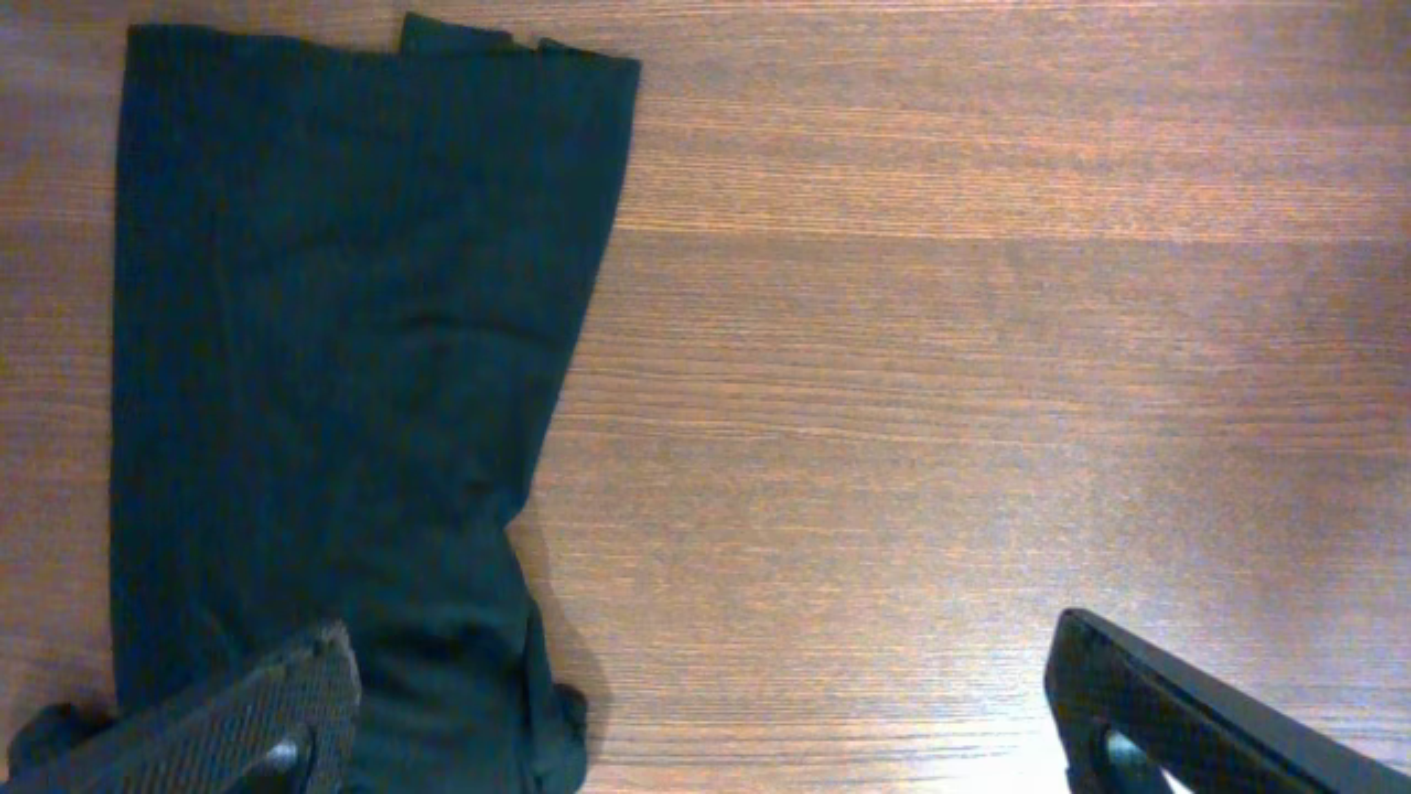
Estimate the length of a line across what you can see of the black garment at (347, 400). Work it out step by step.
True span ≈ 22.3 cm
Edge pixels: (116, 383), (549, 416)
Apparent span = √((549 - 116)² + (416 - 383)²) = 434 px
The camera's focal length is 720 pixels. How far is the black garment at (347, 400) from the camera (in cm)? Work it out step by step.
Distance = focal length · true span / apparent span = 720 · 22.3 / 434 = 37.0 cm
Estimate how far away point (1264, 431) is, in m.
0.358
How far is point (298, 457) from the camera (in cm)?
35.6
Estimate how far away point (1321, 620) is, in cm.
35.3
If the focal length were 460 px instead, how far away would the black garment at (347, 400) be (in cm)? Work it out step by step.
Distance = focal length · true span / apparent span = 460 · 22.3 / 434 = 23.6 cm
